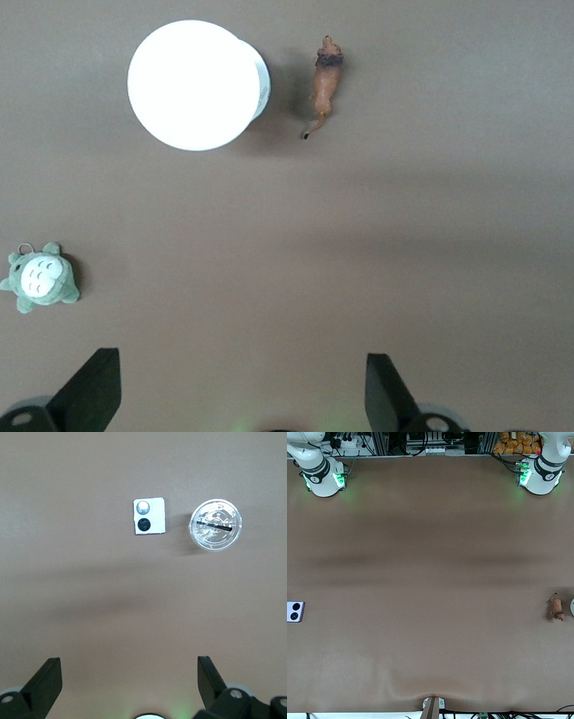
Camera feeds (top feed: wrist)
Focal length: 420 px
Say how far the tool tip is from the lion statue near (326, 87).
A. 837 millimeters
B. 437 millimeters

B.

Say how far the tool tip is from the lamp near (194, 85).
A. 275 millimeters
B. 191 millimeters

A.

